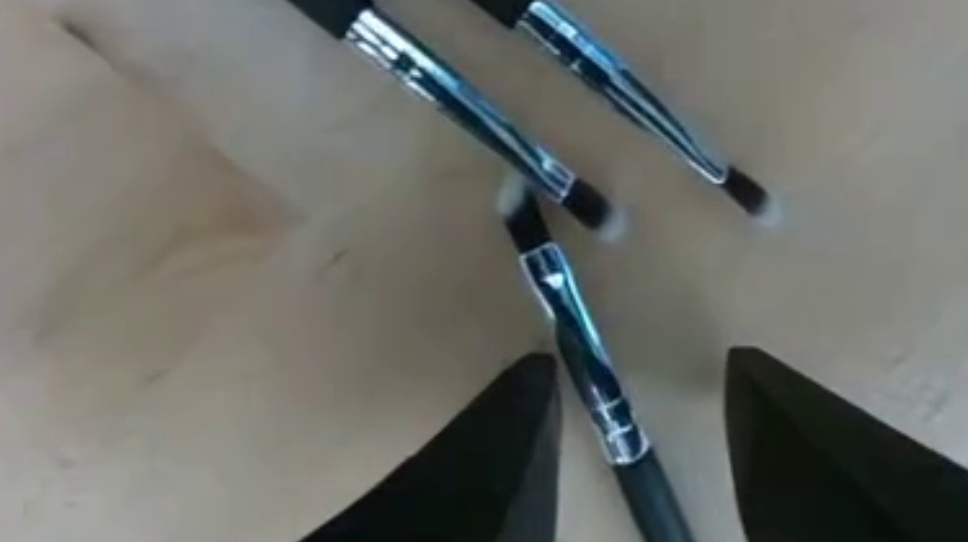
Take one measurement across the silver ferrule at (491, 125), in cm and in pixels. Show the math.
Physical size ≈ 2.9 cm
Edge pixels: (355, 20), (570, 186)
Size in the image = √((570 - 355)² + (186 - 20)²) = 272 px
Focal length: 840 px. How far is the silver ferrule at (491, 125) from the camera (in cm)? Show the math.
Distance from the camera = focal length × physical size / size in the image = 840 × 2.9 / 272 = 9.0 cm
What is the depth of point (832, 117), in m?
0.097
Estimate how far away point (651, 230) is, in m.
0.097
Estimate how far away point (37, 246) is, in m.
0.088
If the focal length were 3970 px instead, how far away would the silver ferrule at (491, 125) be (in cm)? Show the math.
Distance from the camera = focal length × physical size / size in the image = 3970 × 2.9 / 272 = 42.3 cm
